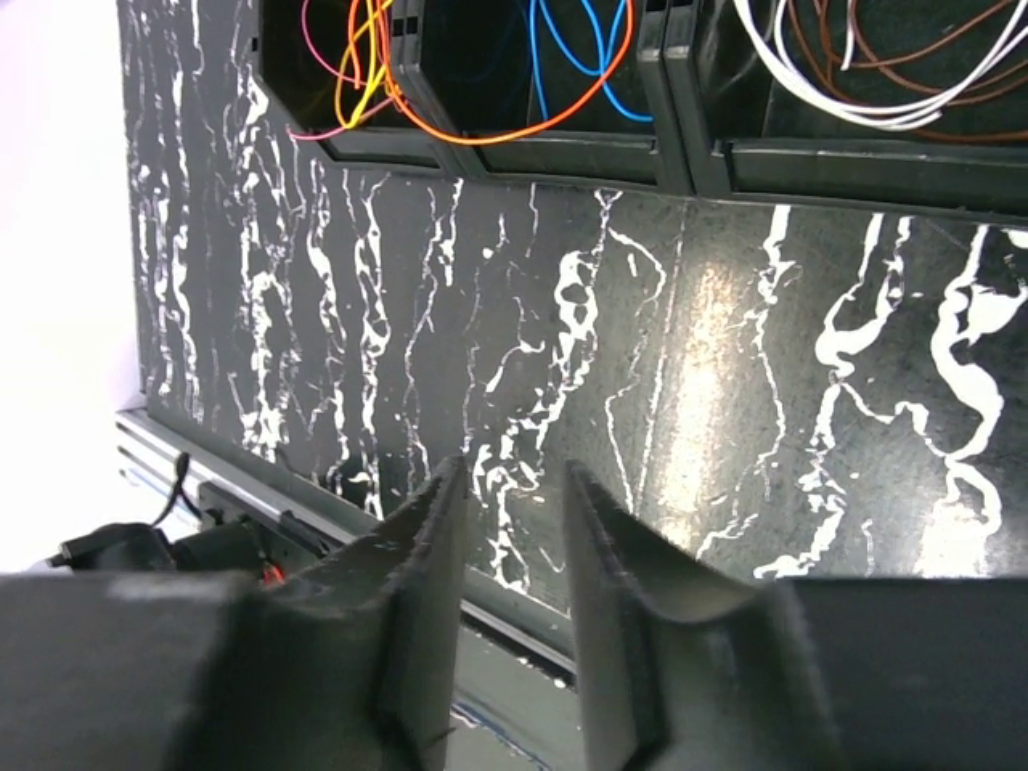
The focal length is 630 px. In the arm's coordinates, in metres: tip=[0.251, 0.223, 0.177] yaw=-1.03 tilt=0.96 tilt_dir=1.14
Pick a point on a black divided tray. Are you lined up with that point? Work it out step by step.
Black divided tray: pixel (758, 145)
Where the gripper would land if it went straight down: (751, 397)
Error right in the image ~ 0.016 m
Error up in the image ~ 0.094 m
Image right, in the arm's axes = (cos(yaw), sin(yaw)) = (cos(-1.03), sin(-1.03)) = (0.515, -0.857)
Image up, in the arm's axes = (-sin(yaw), cos(yaw)) = (0.857, 0.515)
Move = error right * image right + error up * image up = 0.016 * (0.515, -0.857) + 0.094 * (0.857, 0.515) = (0.089, 0.035) m
Target = tip + move = (0.251, 0.223) + (0.089, 0.035) = (0.340, 0.258) m
Length of the move = sqrt(0.089**2 + 0.035**2) = 0.096 m
Lined up (within 0.02 m)? 0.096 >= 0.02, so no
